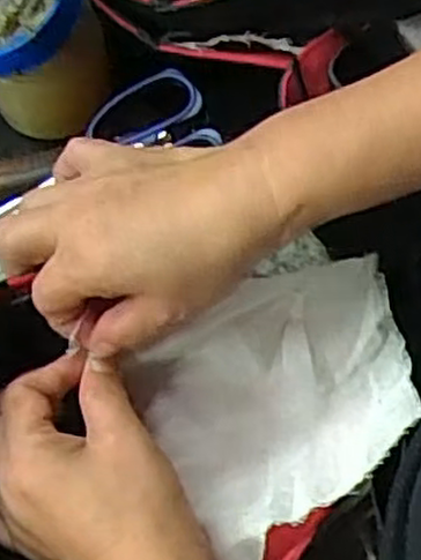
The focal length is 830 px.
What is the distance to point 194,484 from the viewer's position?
0.40 metres

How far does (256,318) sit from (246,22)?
188 mm

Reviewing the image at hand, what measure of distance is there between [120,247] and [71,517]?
11.0cm

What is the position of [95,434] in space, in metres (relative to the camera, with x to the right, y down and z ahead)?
(-0.049, 0.066, 0.362)

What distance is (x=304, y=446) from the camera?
0.40 meters

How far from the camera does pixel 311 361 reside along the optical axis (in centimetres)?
41.1

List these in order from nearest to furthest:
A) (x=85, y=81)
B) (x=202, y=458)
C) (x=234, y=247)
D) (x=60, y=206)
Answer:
(x=234, y=247)
(x=60, y=206)
(x=202, y=458)
(x=85, y=81)

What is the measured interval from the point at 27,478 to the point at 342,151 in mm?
182

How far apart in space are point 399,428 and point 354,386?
0.156 feet

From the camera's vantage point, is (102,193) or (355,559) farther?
(355,559)

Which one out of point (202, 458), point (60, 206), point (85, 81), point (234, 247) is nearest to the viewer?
point (234, 247)

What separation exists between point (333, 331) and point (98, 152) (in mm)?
144

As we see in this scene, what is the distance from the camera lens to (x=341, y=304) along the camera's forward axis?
0.41 meters

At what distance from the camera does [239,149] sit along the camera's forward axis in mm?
339

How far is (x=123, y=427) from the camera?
0.36m

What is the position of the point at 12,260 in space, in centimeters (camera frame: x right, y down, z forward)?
(-8.8, -0.9, 37.2)

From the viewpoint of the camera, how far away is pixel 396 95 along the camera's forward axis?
0.32m

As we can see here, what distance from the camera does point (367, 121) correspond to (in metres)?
0.32

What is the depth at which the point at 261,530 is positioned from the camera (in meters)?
0.35

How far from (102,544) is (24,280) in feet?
0.40

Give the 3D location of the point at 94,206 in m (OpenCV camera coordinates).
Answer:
(-0.049, -0.031, 0.349)

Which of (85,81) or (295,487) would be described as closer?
(295,487)

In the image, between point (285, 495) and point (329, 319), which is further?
point (329, 319)
